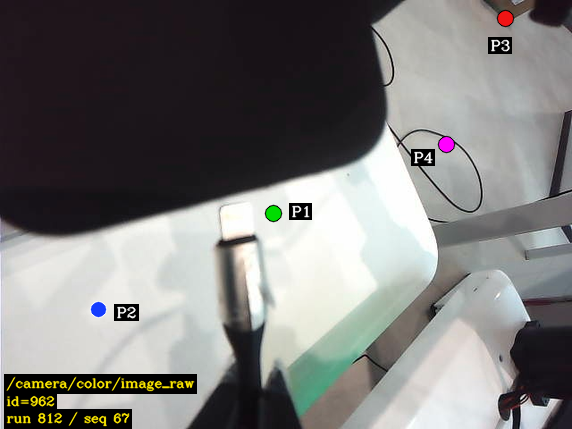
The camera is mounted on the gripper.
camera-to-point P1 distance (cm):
32.4
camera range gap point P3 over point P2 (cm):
231.1
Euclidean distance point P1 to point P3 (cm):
286.4
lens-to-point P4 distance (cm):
168.2
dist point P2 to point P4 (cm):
166.9
